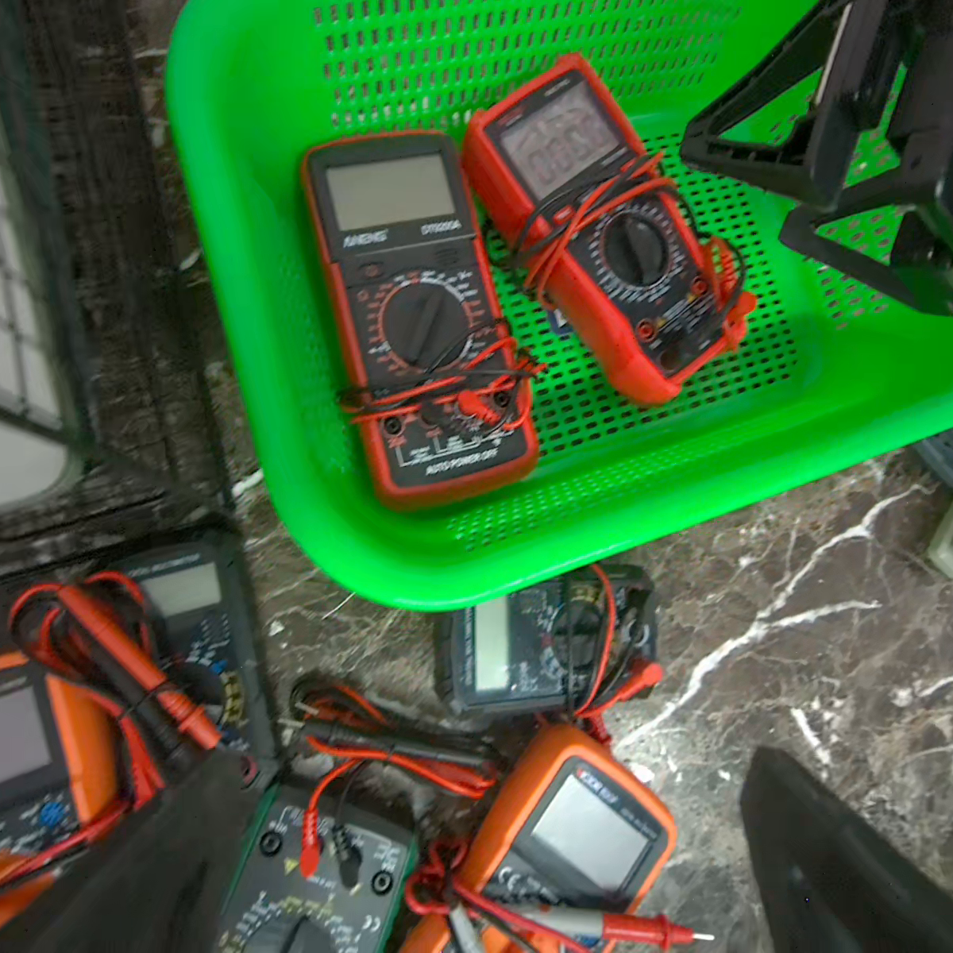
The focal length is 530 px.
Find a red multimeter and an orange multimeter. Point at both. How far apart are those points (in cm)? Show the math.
Red multimeter: pixel (642, 295), depth: about 27.8 cm
Orange multimeter: pixel (573, 842), depth: about 25.6 cm
Offset across the image: about 25.6 cm
Depth offset = 27.8 - 25.6 = 2.2 cm
Straight-line distance = sqrt(offset across the image^2 + depth offset^2) = sqrt(25.6^2 + 2.2^2) = 25.7 cm
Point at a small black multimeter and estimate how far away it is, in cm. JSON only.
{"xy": [526, 640], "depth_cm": 26.3}
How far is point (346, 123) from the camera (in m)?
0.273
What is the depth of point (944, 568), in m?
0.358
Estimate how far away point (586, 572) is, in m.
0.276
